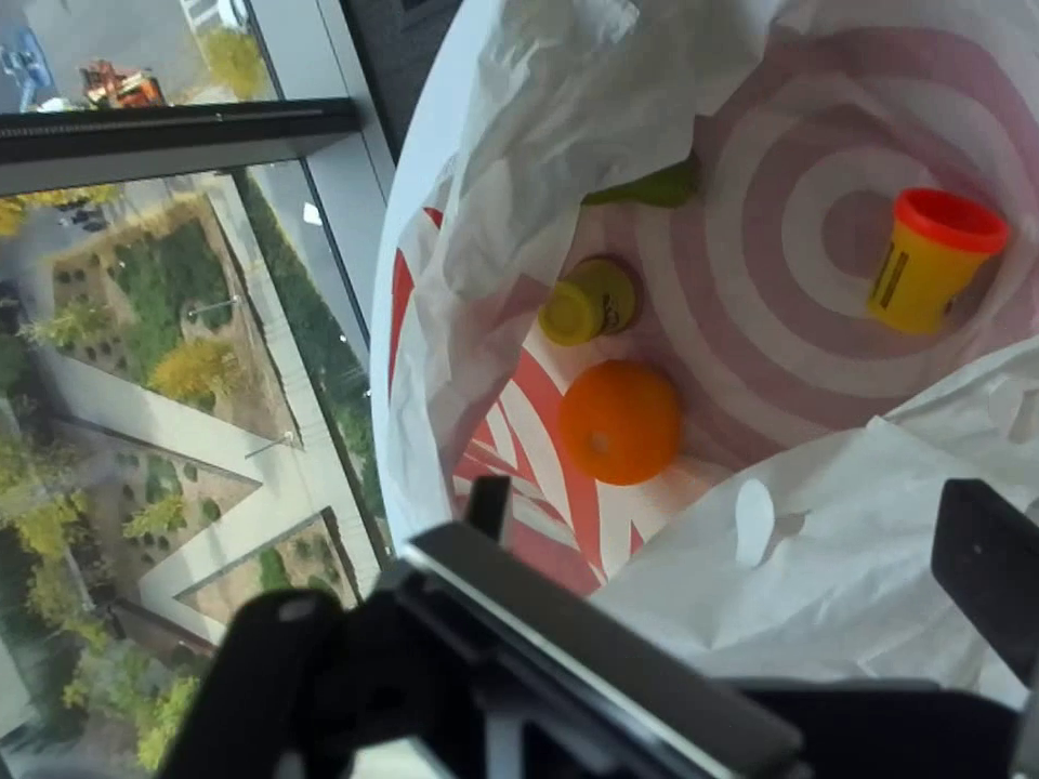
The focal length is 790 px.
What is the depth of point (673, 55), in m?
0.375
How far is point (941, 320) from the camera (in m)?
0.405
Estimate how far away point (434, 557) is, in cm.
11.1
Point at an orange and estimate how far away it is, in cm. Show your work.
Position in the image: (621, 421)
Edge pixels: (620, 359), (620, 485)
Apparent size = 485 − 359 = 126 px
Actual size ≈ 7.9 cm
Depth = focal length × actual size ÷ apparent size = 790 × 7.9 ÷ 126 = 49.5 cm
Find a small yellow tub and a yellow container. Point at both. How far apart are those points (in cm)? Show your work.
Small yellow tub: pixel (591, 302), depth ≈ 45.5 cm
Yellow container: pixel (904, 276), depth ≈ 38.5 cm
Offset in the image plane ≈ 15.0 cm
Depth offset = 45.5 − 38.5 = 7.0 cm
Straight-line distance = √(offset in the image plane² + depth offset²) = √(15.0² + 7.0²) = 16.6 cm
